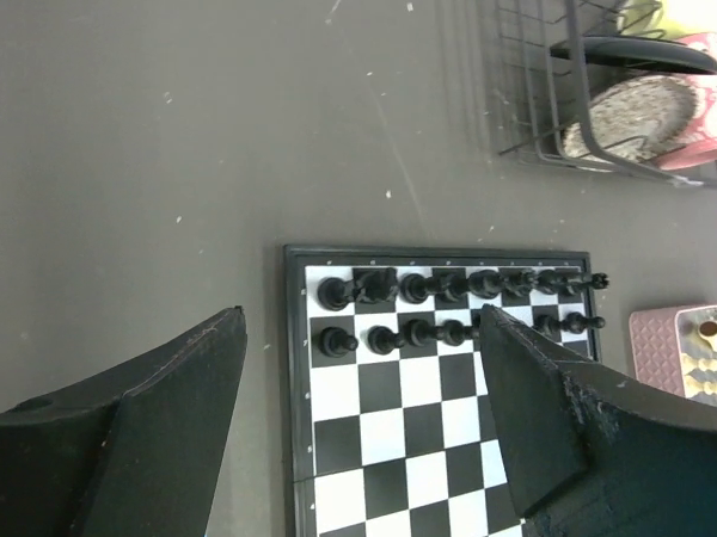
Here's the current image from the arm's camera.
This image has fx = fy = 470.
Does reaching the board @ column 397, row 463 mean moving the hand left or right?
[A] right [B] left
[A]
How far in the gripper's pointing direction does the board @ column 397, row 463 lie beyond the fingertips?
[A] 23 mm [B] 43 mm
[A]
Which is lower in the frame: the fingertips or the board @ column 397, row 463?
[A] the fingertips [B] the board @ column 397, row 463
[B]
